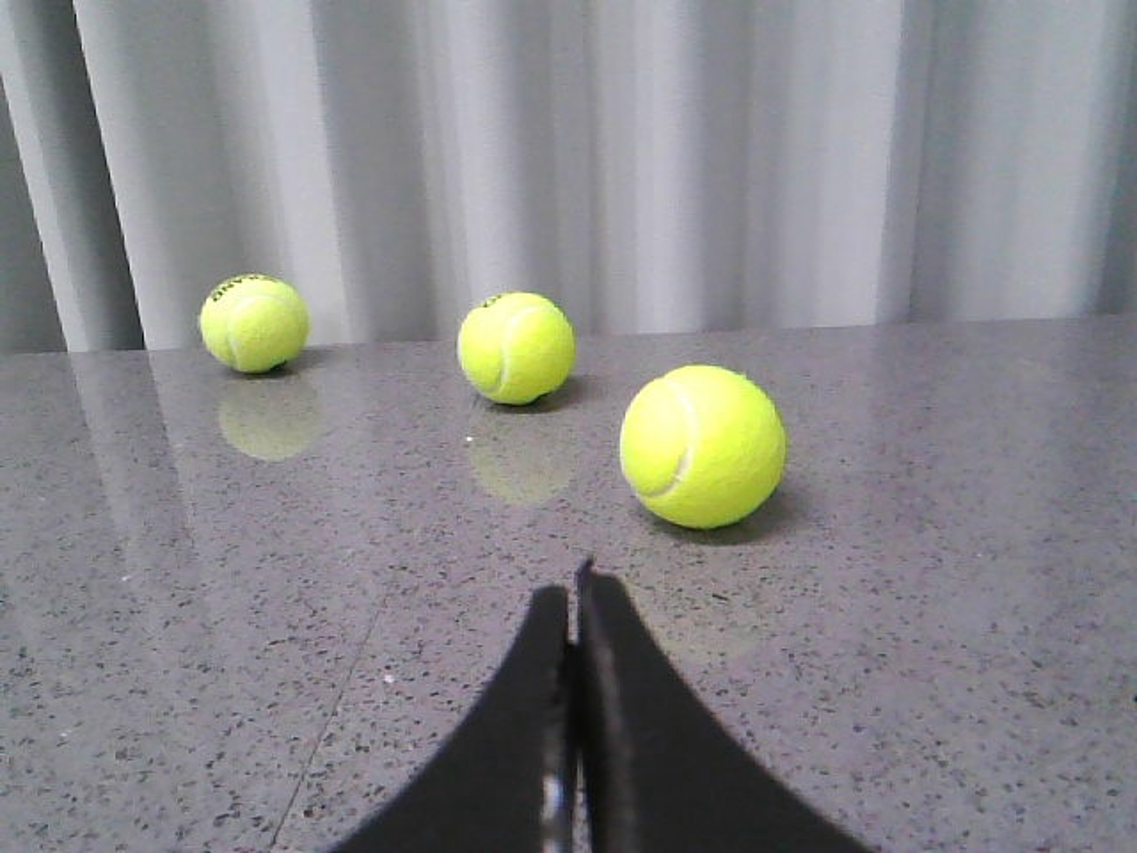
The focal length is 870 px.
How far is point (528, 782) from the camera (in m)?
0.070
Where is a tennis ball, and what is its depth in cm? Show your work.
Pixel: (702, 446)
Opposite edges: (619, 446), (787, 446)
Apparent size = 787 − 619 = 168 px
Physical size ≈ 6.6 cm
Depth = focal length × physical size ÷ apparent size = 870 × 6.6 ÷ 168 = 34.2 cm
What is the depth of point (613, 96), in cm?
62.0
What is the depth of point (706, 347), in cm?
61.3
